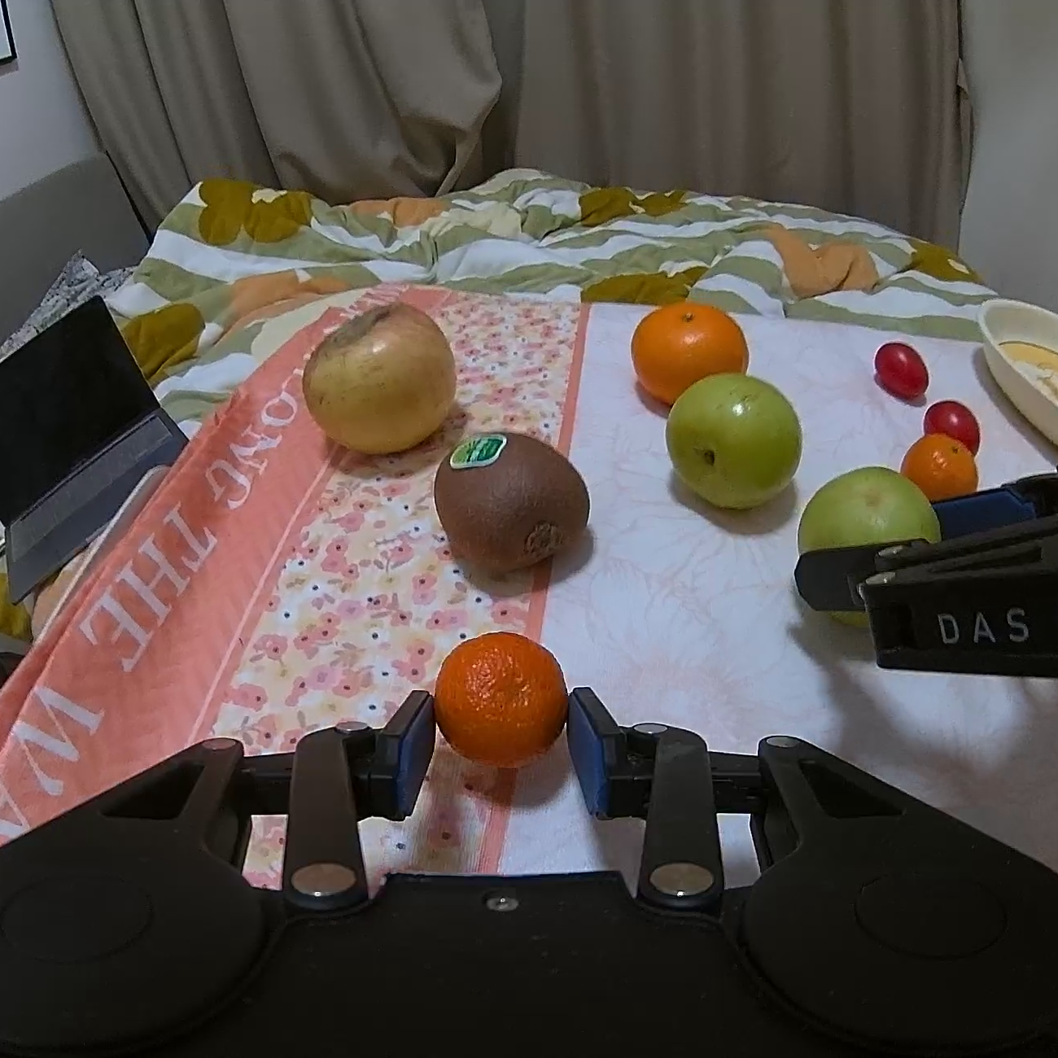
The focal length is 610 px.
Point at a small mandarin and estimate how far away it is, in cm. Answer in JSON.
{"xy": [500, 699], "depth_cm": 15.4}
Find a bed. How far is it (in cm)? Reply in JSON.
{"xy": [666, 521], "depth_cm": 23.7}
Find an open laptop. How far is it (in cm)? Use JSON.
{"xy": [64, 439], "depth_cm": 67.9}
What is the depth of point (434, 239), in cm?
90.1
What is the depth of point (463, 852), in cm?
15.9
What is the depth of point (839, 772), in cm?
8.5
